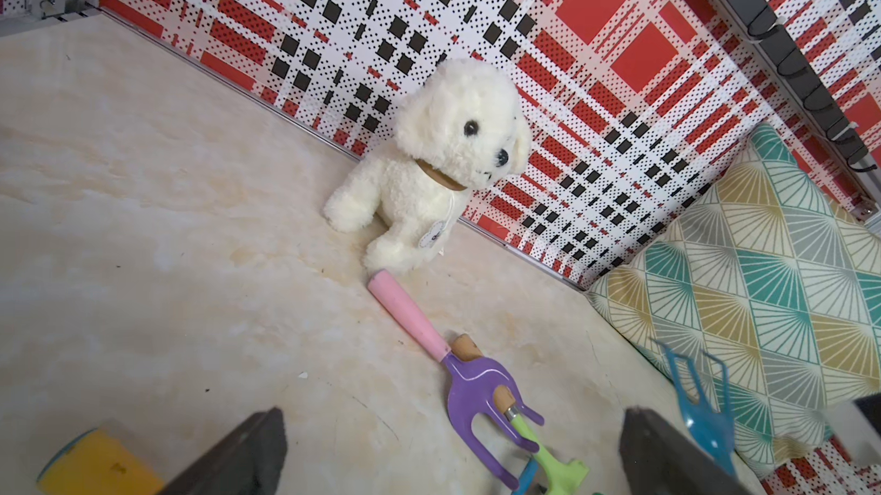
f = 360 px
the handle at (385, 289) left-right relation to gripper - left
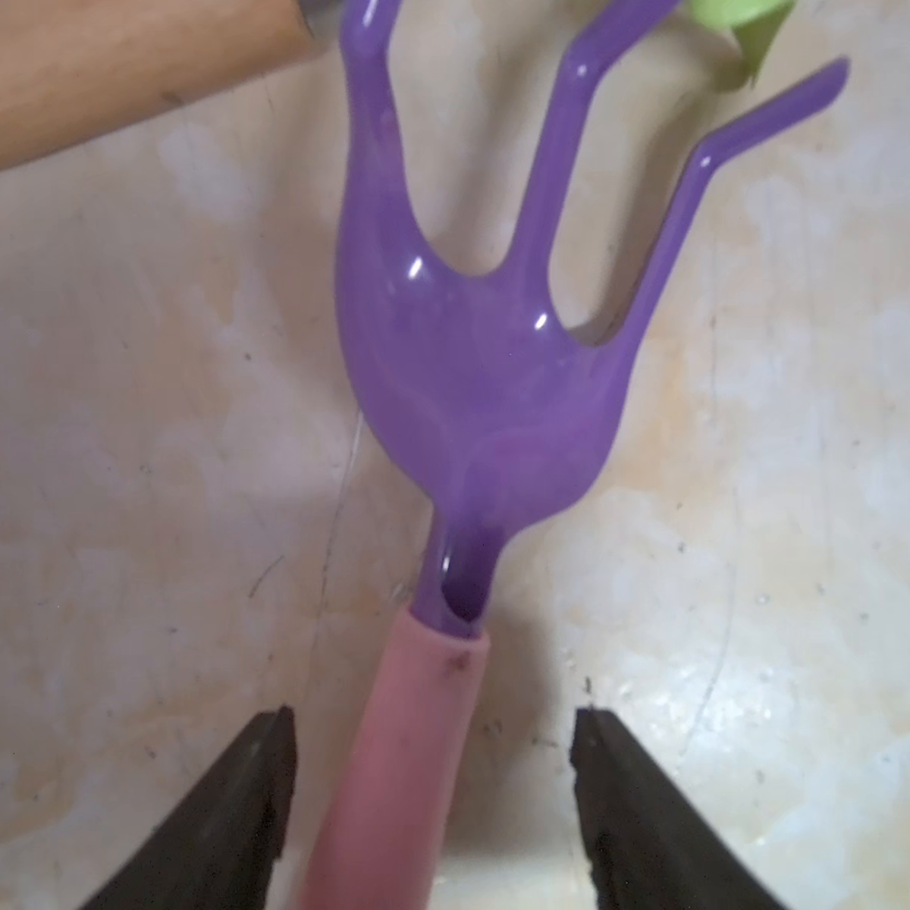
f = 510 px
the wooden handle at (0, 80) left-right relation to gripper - left
